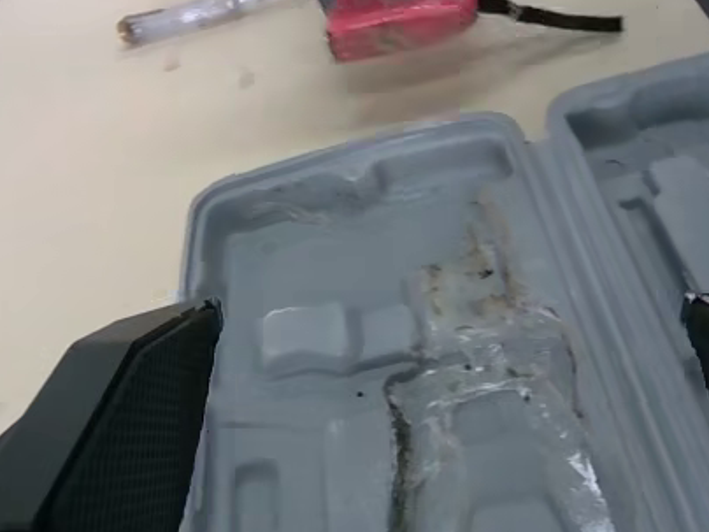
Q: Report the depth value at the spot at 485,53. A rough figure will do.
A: 12 inches
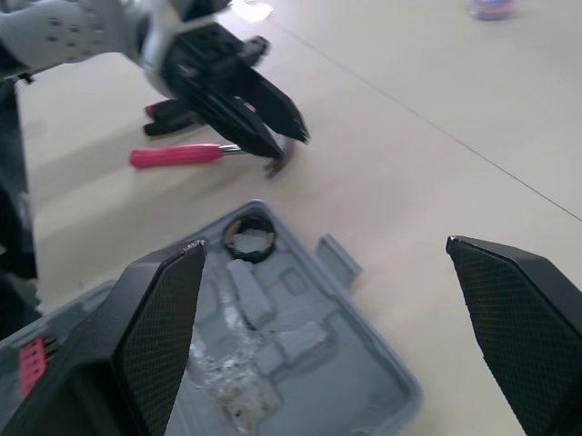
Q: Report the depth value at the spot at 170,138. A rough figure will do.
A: 17 inches
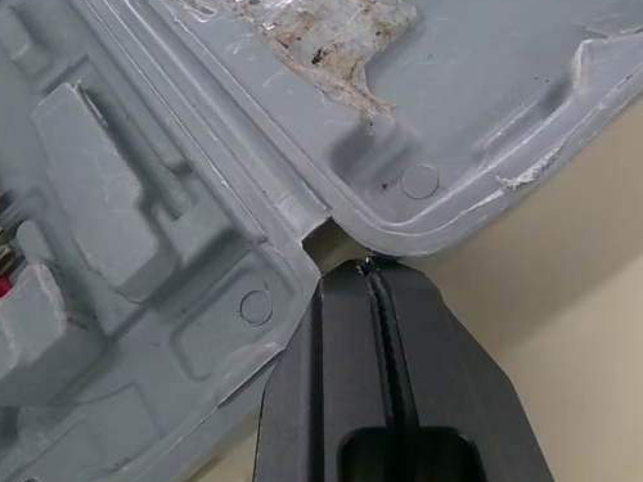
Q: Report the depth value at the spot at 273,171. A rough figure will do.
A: 4 inches
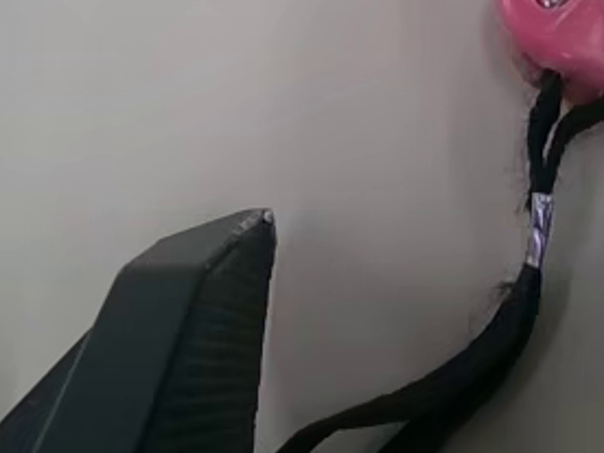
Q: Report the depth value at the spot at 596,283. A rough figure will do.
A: 4 inches
